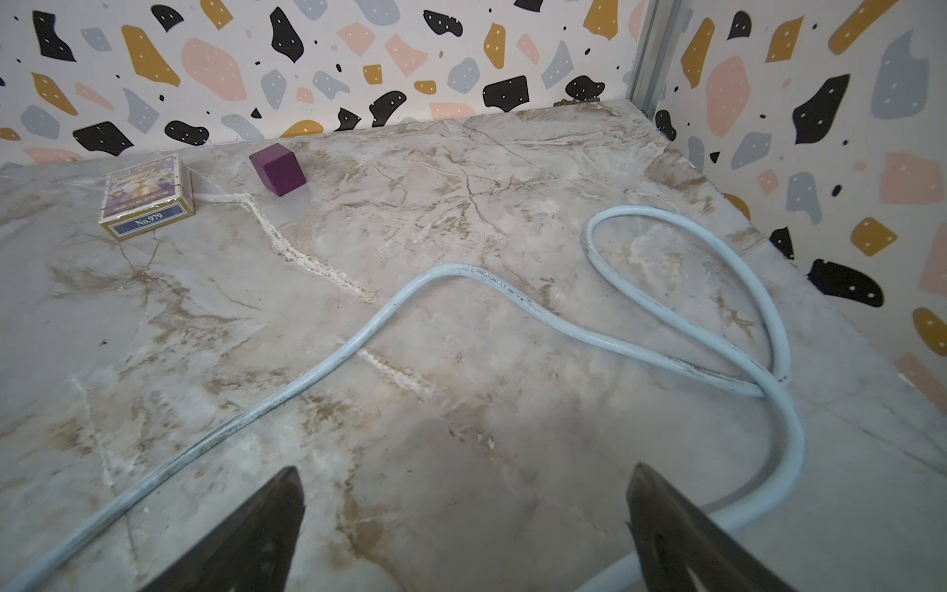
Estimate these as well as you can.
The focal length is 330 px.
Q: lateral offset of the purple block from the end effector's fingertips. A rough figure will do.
0.17 metres to the left

